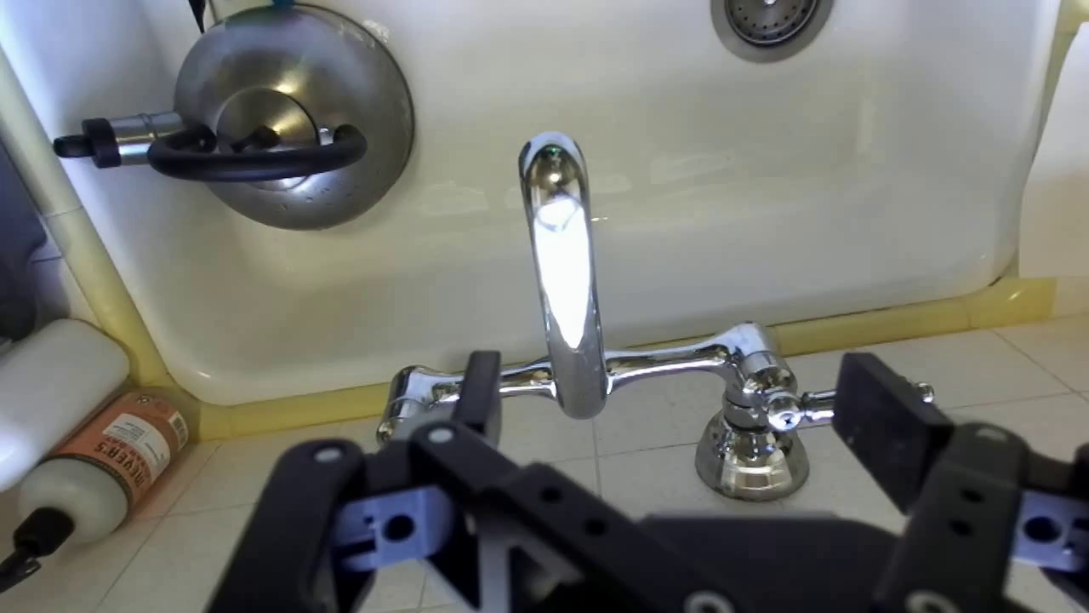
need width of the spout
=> 26 mm
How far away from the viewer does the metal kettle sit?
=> 472 mm
